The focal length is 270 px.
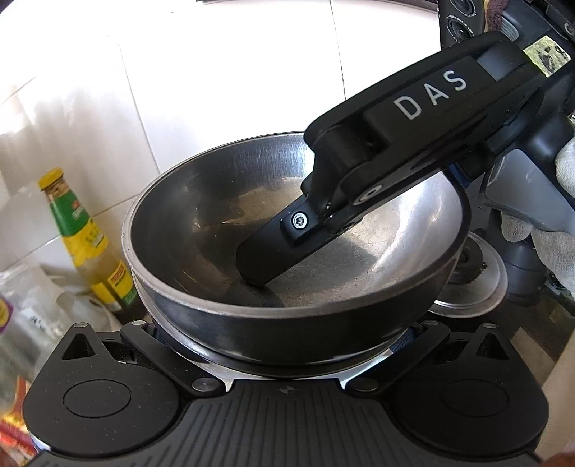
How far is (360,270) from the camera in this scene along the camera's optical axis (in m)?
0.138

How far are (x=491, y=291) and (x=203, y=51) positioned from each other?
55.4 centimetres

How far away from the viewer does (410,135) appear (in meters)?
0.061

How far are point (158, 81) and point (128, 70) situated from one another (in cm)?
5.8

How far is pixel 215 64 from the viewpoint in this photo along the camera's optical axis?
0.355 m

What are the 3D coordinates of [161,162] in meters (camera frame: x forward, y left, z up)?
(0.404, 0.213, 0.132)

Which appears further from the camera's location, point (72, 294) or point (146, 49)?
point (72, 294)

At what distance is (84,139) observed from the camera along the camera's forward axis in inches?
12.68

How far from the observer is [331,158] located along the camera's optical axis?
0.070 metres

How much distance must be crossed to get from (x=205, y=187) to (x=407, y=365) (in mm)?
136

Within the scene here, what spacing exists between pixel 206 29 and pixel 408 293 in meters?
0.463

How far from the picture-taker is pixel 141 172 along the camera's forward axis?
398 millimetres

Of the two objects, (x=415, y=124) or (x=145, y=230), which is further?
(x=145, y=230)

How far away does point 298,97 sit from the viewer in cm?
43.1

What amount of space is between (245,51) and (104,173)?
313 mm

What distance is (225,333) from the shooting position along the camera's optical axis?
0.203ft

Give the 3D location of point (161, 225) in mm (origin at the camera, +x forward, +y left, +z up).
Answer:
(123, 63, 8)

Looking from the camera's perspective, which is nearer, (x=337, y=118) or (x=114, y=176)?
(x=337, y=118)

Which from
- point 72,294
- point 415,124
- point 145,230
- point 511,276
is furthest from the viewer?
point 72,294

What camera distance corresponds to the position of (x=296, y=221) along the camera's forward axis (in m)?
0.102

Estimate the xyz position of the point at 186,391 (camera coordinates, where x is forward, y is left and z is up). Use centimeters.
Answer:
(5.8, 2.6, -3.9)

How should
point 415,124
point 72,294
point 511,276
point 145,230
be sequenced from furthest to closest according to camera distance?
point 72,294, point 511,276, point 145,230, point 415,124

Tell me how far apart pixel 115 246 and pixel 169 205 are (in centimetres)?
40.6
